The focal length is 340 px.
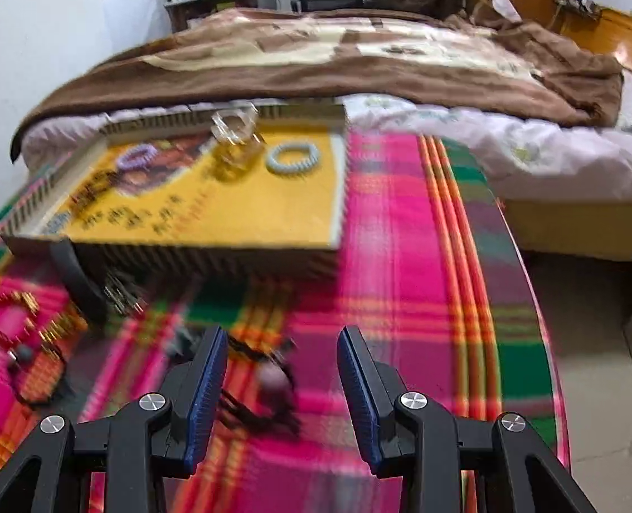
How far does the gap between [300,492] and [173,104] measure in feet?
2.28

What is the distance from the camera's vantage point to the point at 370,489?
0.13 meters

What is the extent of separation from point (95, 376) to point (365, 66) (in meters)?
0.82

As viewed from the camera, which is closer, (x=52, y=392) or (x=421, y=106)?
(x=52, y=392)

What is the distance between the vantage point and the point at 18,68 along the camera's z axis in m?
0.90

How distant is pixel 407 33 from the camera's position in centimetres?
115.6

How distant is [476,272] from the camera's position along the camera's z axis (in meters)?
0.23

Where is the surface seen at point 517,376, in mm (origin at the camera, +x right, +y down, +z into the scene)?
(120, 70, 168)

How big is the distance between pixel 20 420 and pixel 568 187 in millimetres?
789

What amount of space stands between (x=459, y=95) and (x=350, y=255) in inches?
23.19

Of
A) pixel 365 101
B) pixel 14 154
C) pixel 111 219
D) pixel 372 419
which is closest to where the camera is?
pixel 372 419

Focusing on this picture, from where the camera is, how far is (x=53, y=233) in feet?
0.89

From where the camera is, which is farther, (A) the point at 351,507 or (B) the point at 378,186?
(B) the point at 378,186

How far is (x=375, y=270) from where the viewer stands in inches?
9.08

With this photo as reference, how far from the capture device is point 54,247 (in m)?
0.18

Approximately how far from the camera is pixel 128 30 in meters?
1.56

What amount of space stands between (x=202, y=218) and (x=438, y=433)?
24.8 centimetres

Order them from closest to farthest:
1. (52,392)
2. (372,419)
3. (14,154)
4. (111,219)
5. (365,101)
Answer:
(372,419), (52,392), (111,219), (365,101), (14,154)

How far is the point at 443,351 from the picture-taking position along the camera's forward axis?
0.18 meters

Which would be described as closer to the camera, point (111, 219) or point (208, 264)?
point (208, 264)

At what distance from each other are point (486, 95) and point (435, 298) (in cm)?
65.0

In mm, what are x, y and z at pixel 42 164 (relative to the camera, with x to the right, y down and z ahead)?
(-670, -230, 627)

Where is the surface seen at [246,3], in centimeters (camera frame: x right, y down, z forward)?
(-44.9, -183.1, 195.0)
